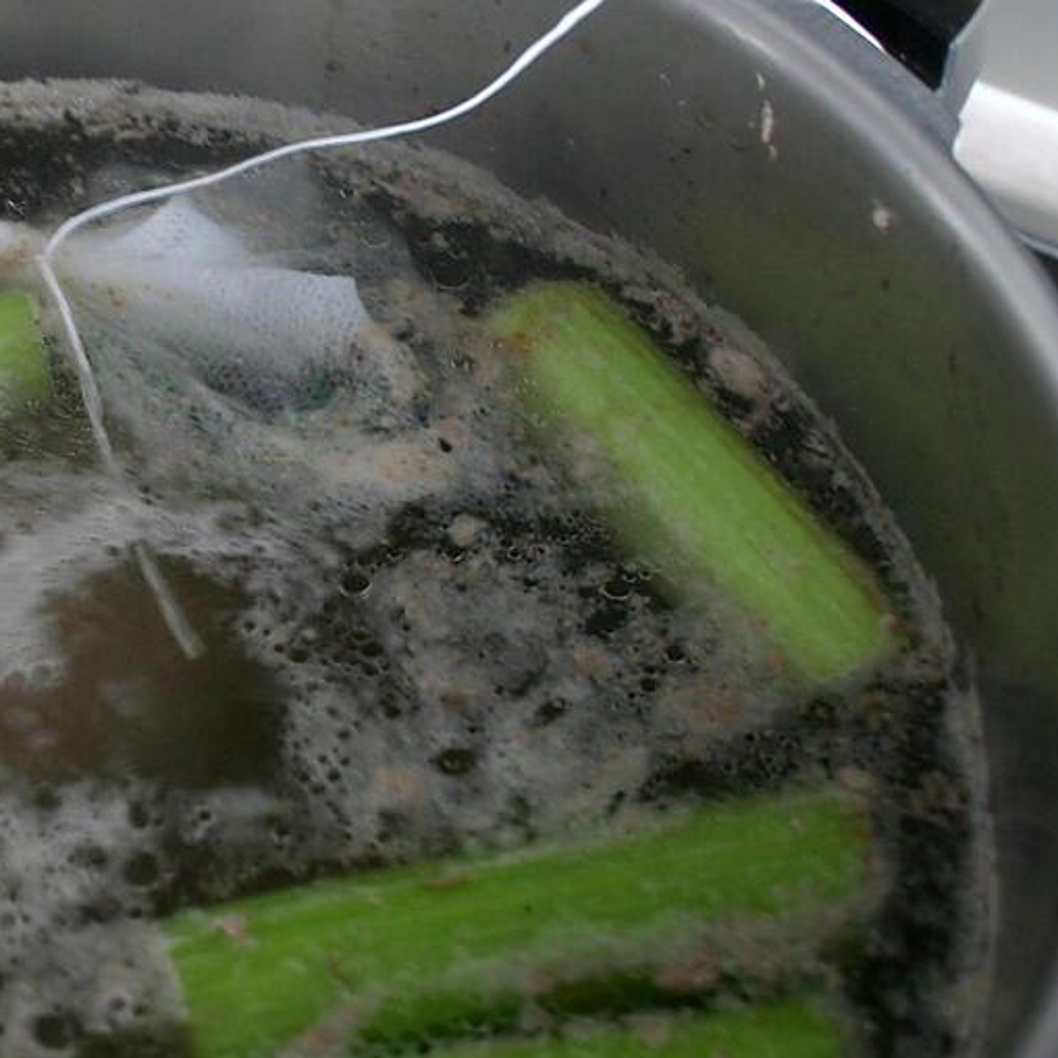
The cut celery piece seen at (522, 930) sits 0.385 m from the camera.
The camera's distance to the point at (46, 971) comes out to 0.387 m.
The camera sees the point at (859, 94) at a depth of 0.395 m.
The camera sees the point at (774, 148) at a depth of 0.413 m.
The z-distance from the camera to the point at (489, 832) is 0.397 m.
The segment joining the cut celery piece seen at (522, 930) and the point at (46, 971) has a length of 0.060 m.
